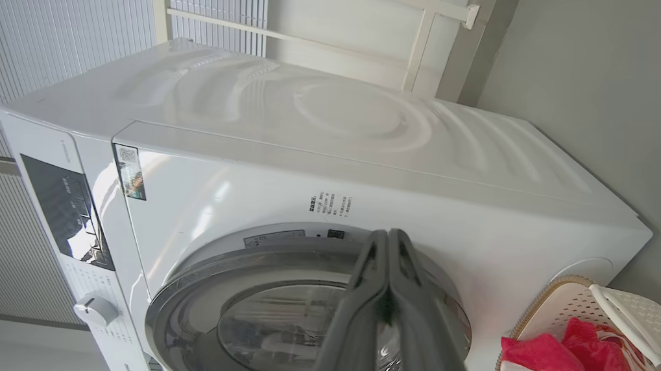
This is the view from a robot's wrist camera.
Operator: What's the z-distance of the control panel from the camera? A rough figure will do.
Robot: 37 centimetres.
Operator: distance from camera to the dial? A rough figure will do.
Robot: 44 centimetres.
Operator: Looking at the picture, what's the actual width of the dial? A rough figure will do.
Robot: 5 centimetres.
